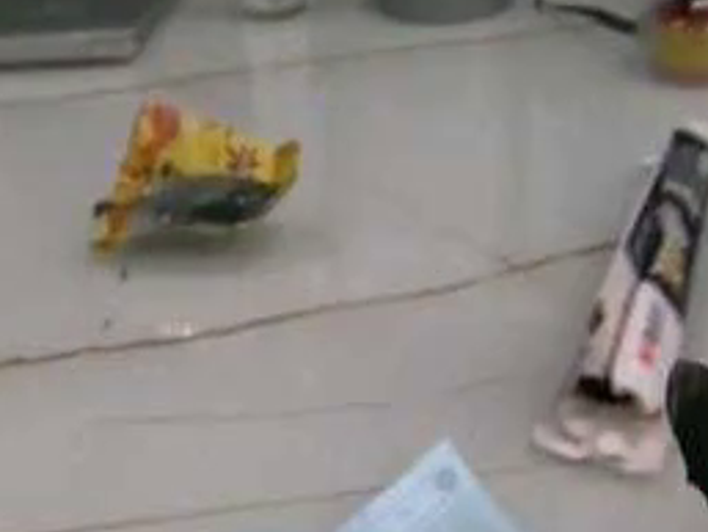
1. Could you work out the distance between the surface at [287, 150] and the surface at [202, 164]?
5cm
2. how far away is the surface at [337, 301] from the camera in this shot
40cm
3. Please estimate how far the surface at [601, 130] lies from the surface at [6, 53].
43cm
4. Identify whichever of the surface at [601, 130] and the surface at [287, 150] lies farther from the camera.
the surface at [601, 130]
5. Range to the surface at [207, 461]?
32cm
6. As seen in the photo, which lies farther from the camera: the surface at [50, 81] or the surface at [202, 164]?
the surface at [50, 81]
